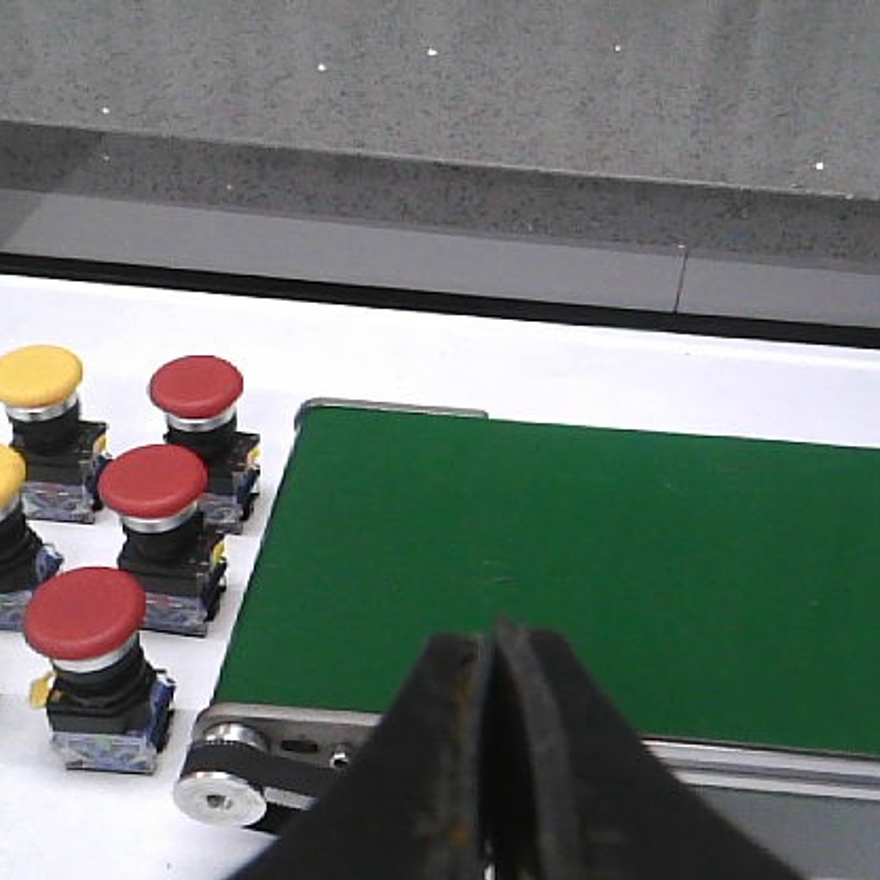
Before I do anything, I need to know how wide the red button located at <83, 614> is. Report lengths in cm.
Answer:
Approx. 3.7 centimeters
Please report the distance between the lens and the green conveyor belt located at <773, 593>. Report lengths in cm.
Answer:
Approx. 36.6 centimeters
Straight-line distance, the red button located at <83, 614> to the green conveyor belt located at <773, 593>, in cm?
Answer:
Approx. 23.3 centimeters
